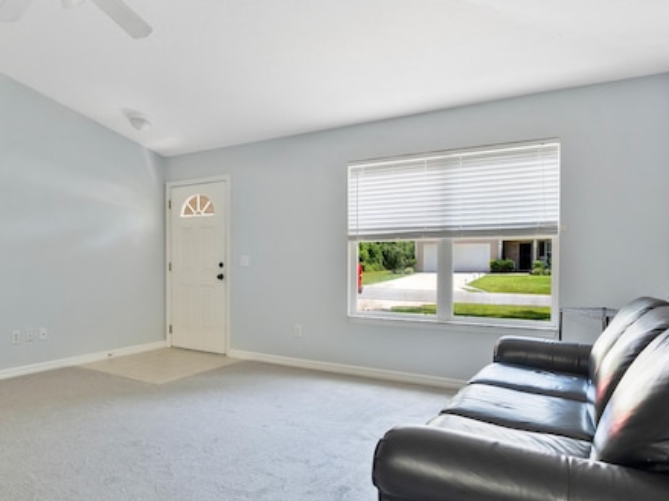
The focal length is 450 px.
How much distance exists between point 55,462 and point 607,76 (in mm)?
4185

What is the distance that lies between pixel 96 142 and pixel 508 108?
398 cm

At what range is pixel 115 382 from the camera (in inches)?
147

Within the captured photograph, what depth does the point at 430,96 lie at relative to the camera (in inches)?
146

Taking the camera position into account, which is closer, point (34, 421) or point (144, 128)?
point (34, 421)

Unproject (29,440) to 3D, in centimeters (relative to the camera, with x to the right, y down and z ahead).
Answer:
(-178, 111, 247)

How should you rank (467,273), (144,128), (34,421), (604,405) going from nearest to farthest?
(604,405)
(34,421)
(467,273)
(144,128)

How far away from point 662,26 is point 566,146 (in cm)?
95

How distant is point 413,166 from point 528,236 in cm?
111

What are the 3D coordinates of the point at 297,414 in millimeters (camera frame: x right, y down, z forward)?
(-260, 1136, 3068)

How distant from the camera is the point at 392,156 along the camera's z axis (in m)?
4.13

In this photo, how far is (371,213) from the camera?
426cm

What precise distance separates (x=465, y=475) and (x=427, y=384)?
2.87 m

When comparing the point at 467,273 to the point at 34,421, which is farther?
the point at 467,273

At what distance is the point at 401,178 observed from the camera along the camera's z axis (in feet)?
13.6

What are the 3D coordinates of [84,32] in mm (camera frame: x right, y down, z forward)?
(-1823, -1579, 3227)

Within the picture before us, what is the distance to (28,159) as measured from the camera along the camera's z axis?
4062 mm

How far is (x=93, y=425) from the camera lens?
108 inches

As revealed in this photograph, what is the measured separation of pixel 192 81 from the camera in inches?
148

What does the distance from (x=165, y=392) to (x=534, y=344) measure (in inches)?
106

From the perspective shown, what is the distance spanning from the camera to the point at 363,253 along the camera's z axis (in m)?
4.37

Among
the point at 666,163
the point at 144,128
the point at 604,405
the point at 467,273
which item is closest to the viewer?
the point at 604,405
